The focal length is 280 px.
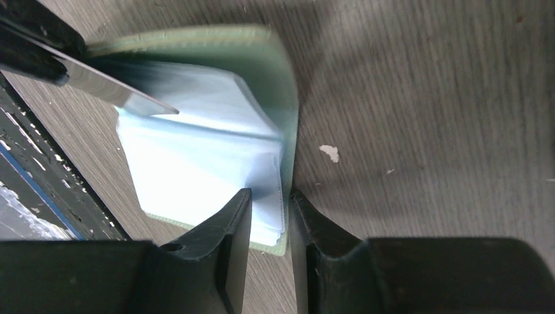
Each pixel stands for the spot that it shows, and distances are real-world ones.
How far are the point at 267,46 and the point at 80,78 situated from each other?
0.065 meters

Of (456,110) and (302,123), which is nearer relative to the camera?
(456,110)

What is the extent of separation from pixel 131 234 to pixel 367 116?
0.702 ft

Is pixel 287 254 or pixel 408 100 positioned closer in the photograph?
pixel 408 100

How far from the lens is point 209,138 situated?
0.136 meters

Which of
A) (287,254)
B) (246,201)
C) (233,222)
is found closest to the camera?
(233,222)

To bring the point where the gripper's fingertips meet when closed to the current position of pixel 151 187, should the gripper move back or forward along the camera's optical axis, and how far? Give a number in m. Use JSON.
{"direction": "forward", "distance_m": 0.031}

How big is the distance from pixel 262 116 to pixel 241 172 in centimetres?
3.5

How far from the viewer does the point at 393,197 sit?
13.1 cm

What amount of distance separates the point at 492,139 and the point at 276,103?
0.083 meters

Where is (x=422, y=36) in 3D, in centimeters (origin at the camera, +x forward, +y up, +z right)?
(9.5, 4.2, 5.0)

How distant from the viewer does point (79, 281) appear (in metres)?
0.031

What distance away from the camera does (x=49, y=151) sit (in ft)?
0.693

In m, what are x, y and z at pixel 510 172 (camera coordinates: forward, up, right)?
(0.107, -0.005, 0.091)

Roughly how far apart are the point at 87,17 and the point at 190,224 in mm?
131

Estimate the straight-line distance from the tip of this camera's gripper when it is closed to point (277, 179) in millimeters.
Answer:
15

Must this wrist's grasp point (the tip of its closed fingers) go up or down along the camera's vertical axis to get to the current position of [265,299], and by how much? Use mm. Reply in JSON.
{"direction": "down", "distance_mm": 88}

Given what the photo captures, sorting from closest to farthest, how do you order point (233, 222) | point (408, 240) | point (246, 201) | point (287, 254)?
point (408, 240) < point (233, 222) < point (246, 201) < point (287, 254)

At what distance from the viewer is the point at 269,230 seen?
0.527 ft

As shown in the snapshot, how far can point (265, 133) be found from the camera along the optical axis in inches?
4.91

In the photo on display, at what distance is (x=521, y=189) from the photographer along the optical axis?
0.359 feet

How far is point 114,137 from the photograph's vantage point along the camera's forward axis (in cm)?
17.7

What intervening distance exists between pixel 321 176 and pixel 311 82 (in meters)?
0.047

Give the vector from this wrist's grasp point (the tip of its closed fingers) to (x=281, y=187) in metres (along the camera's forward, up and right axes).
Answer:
(-0.009, 0.005, 0.006)

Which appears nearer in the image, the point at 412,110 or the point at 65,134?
the point at 412,110

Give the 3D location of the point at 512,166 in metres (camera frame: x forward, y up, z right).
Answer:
(0.106, -0.002, 0.090)

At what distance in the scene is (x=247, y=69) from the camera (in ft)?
0.387
